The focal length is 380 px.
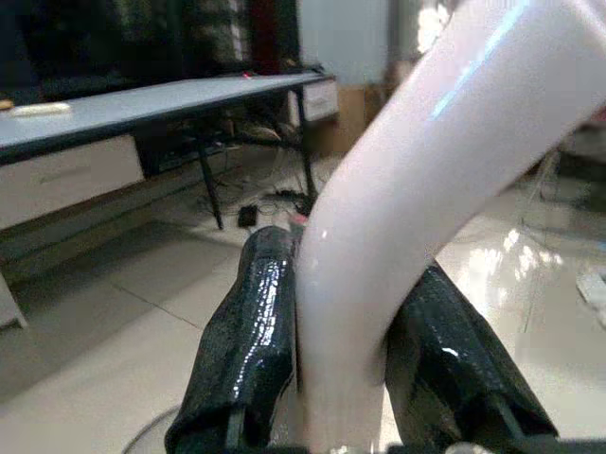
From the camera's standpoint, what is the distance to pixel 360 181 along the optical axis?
0.061 metres

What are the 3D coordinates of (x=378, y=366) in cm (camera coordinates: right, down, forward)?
(1.5, 2.8, 7.3)

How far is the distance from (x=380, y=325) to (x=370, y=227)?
0.062 ft

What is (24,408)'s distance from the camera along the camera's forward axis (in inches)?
34.83

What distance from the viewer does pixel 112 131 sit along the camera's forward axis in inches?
27.53

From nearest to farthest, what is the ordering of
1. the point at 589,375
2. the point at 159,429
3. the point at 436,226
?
the point at 436,226
the point at 159,429
the point at 589,375

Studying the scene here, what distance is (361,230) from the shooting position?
0.197 feet

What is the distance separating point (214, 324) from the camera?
0.208ft

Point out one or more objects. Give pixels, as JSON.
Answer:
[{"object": "pale pink dustpan handle", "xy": [417, 180]}]

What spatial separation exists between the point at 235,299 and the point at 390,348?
0.031 m

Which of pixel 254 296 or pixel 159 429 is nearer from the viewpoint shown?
pixel 254 296

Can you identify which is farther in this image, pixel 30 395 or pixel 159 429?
pixel 30 395

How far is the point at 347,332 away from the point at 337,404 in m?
0.019

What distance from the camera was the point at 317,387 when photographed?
7.3 cm

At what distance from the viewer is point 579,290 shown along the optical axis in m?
1.050

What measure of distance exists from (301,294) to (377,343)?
0.017 metres

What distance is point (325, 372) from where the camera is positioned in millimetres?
71

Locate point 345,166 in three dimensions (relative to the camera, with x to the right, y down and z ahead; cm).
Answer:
(0.7, -0.9, 6.5)
